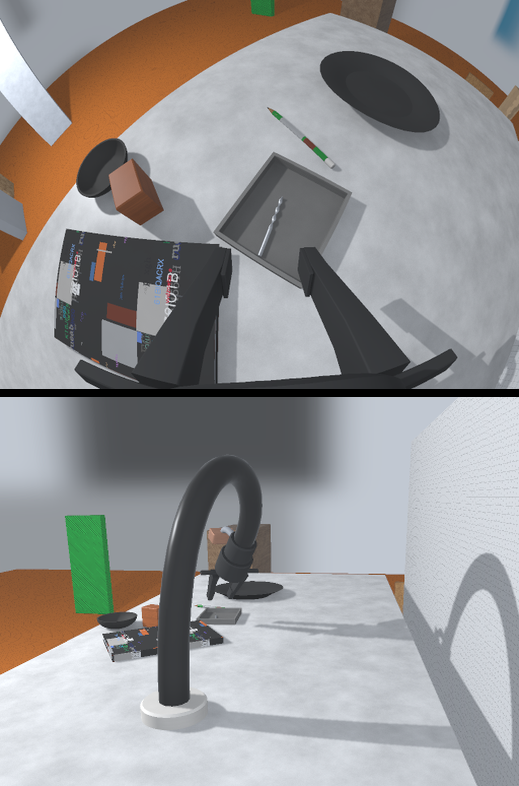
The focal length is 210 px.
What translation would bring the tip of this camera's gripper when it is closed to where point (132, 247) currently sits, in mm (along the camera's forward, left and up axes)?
(60, 131, -14)

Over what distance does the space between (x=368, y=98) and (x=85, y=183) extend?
0.43 m

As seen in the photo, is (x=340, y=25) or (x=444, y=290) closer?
(x=444, y=290)

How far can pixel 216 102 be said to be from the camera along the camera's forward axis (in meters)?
0.28

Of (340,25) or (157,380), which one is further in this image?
(340,25)

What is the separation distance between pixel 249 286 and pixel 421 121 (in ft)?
1.07

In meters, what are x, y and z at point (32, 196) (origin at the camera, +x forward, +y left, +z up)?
(1.016, 1.844, -0.016)

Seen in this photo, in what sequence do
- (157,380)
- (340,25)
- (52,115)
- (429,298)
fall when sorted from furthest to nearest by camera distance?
(52,115)
(340,25)
(429,298)
(157,380)

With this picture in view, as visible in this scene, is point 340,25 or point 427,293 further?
point 340,25

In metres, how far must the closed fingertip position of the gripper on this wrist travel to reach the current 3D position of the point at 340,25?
0.65

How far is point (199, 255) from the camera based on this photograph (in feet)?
0.58

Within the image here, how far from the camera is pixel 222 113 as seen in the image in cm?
27.3

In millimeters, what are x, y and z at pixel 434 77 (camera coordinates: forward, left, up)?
(331, -420, 282)

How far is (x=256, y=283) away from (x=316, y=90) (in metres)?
0.28

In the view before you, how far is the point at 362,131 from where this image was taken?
25.0cm

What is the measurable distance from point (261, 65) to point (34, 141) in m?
2.71

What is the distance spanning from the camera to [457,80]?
1.120 feet

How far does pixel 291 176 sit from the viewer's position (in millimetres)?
220

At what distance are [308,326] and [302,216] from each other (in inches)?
4.09

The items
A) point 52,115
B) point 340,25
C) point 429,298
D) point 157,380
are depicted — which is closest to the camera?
point 157,380

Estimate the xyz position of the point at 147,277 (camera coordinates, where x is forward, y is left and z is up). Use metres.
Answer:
(0.170, 0.105, -0.078)

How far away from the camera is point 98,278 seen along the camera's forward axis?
0.17 m

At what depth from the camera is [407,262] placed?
0.17 meters

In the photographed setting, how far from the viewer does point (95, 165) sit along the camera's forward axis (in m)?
0.24

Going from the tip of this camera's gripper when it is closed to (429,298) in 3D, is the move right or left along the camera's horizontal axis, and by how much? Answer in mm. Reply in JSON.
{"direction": "right", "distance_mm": 176}

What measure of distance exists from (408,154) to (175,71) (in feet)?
5.89

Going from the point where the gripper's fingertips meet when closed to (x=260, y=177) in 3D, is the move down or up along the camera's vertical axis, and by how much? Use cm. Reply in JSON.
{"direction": "up", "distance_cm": 5.6}
